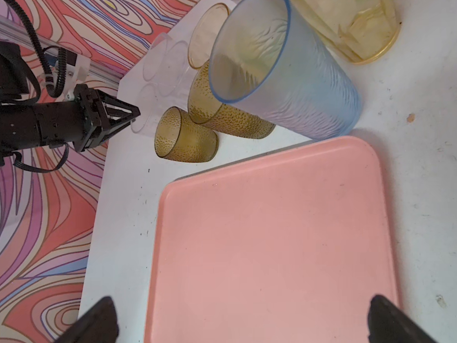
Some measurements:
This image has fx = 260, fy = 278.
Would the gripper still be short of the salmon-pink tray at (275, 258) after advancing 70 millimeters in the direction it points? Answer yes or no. yes
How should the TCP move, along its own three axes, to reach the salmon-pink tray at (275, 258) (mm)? right 38 millimeters / down 139 millimeters / forward 160 millimeters
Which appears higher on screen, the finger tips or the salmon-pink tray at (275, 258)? the salmon-pink tray at (275, 258)
